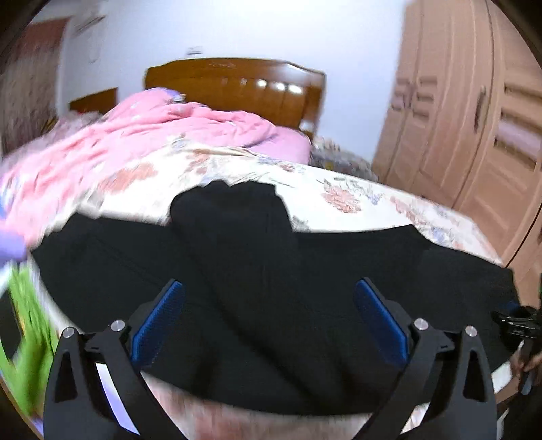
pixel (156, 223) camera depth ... 27 centimetres
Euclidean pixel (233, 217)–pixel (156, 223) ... 11 centimetres
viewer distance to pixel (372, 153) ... 166 centimetres
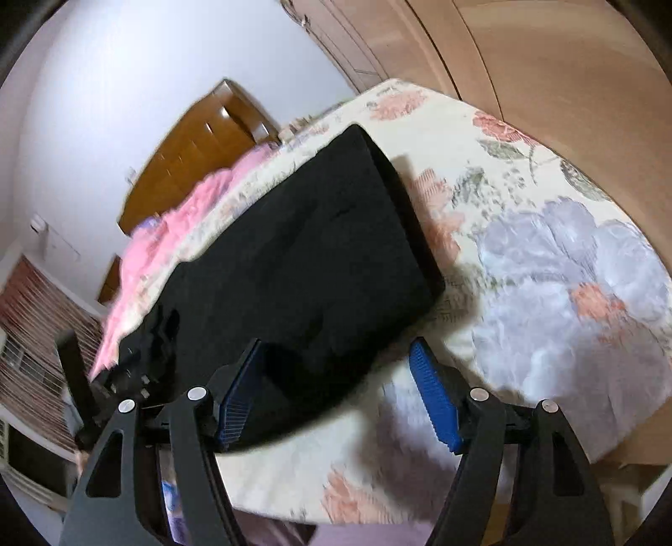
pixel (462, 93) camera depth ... 20 centimetres
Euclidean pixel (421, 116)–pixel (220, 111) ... 168 centimetres
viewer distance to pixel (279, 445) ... 13 centimetres
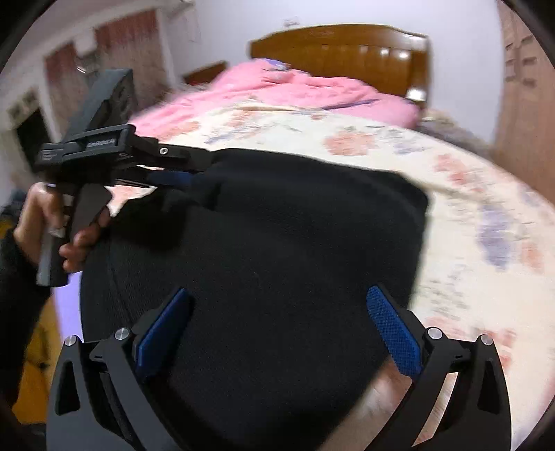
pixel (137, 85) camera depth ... 245 centimetres
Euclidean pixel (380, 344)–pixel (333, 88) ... 130 centimetres
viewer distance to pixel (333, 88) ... 102 centimetres
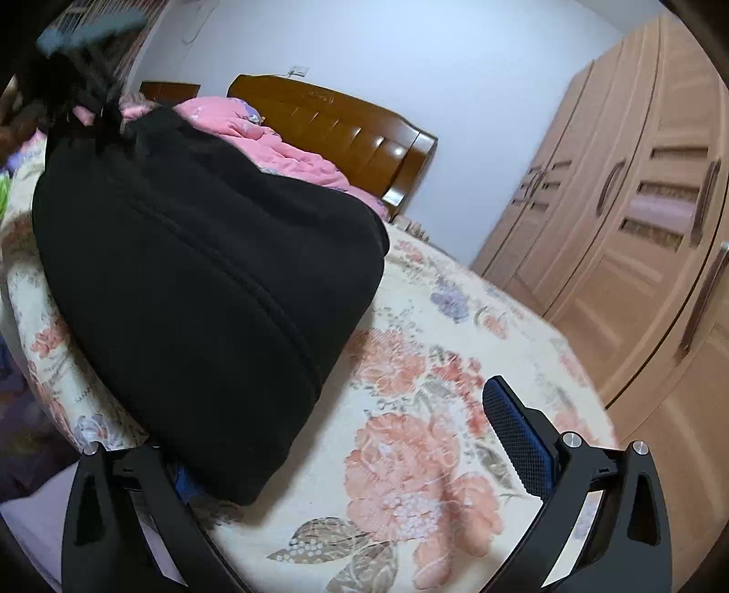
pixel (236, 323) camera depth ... 8 centimetres
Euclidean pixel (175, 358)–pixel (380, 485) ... 11 centimetres
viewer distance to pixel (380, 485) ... 11 centimetres
